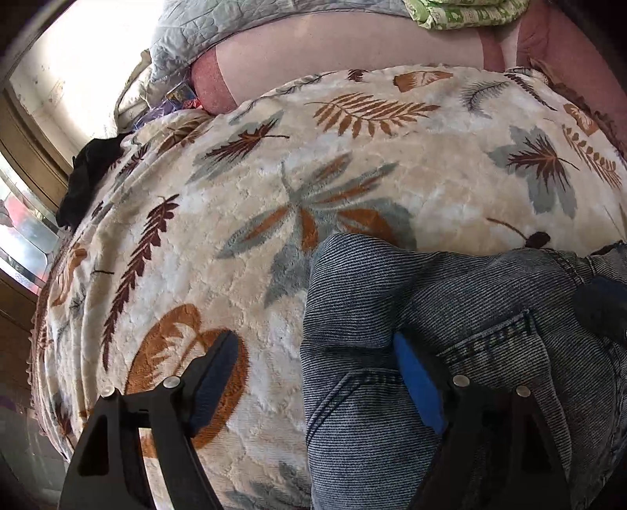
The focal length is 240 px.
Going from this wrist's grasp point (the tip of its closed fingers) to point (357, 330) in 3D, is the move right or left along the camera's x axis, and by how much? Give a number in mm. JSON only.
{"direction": "right", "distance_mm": 21}

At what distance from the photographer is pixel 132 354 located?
0.16 meters

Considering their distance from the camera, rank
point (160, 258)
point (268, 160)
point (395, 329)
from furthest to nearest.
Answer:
point (268, 160)
point (160, 258)
point (395, 329)

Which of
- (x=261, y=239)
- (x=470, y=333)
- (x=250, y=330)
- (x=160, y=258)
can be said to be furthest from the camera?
(x=160, y=258)

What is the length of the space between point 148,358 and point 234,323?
0.09 m

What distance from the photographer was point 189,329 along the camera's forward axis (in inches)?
6.24

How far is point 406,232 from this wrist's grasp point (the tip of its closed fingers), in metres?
0.09

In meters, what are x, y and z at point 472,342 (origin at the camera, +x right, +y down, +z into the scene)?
(0.064, 0.029, 0.078)

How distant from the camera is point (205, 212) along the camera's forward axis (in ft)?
0.74

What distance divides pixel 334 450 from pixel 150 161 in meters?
0.50

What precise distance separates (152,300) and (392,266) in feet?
0.67

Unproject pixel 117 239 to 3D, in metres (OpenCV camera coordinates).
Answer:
(-0.264, -0.040, 0.245)

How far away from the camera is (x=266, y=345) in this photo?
0.14 metres

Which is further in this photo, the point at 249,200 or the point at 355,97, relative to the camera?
the point at 355,97

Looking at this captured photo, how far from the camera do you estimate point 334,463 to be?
0.247 feet

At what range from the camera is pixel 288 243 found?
17.8 cm

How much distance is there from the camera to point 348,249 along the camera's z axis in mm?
117

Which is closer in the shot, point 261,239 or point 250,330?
point 250,330

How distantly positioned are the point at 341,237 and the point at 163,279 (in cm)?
17.3

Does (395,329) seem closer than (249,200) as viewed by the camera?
Yes

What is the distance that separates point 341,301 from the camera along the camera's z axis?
0.365 ft

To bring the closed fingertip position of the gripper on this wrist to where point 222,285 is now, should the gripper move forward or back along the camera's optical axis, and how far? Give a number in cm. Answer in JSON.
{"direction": "forward", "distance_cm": 4.2}

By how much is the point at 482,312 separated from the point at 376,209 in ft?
0.38

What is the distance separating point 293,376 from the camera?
12.5 centimetres

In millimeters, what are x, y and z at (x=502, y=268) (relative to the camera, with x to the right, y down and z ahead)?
(84, -1, 82)

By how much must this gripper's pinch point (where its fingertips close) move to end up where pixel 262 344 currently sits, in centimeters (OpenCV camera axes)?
(-3.0, 1.1, 0.9)

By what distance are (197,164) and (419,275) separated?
1.066 feet
